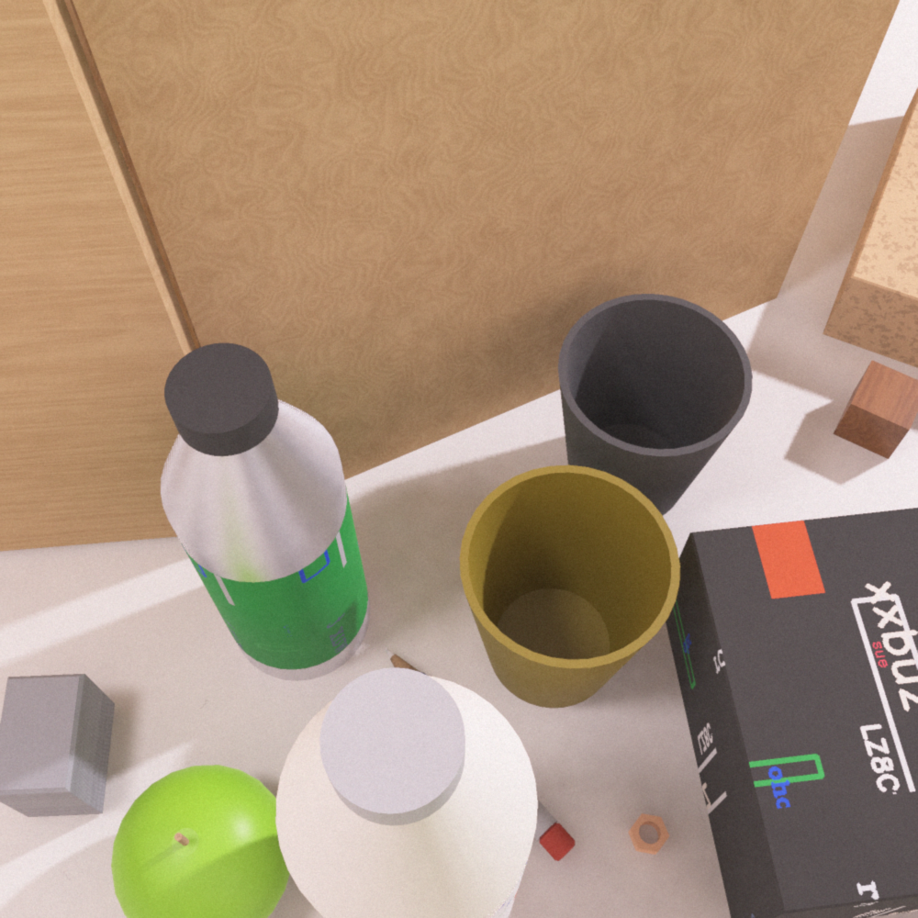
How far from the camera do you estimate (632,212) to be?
419 millimetres

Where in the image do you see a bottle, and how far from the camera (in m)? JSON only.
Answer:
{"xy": [263, 515], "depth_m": 0.327}

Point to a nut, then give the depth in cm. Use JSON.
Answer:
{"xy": [656, 825], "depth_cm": 41.2}

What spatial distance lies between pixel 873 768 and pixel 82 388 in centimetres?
29.3

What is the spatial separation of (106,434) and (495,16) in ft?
0.659

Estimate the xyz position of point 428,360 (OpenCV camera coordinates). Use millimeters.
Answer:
(-12, -40, 439)

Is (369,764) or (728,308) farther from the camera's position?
(728,308)

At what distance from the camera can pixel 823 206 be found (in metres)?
0.567

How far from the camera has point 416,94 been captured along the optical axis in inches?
12.50

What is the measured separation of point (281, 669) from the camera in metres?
0.433

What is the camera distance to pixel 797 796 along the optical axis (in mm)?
354

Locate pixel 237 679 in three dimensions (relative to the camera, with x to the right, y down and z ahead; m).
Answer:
(-0.091, 0.091, 0.446)

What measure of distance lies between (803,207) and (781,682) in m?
0.217

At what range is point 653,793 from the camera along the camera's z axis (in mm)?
423

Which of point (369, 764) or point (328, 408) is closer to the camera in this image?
point (369, 764)

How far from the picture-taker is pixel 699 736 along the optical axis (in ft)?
1.377

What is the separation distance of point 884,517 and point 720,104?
163 mm

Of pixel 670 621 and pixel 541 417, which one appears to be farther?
pixel 541 417

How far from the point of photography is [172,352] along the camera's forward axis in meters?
0.354
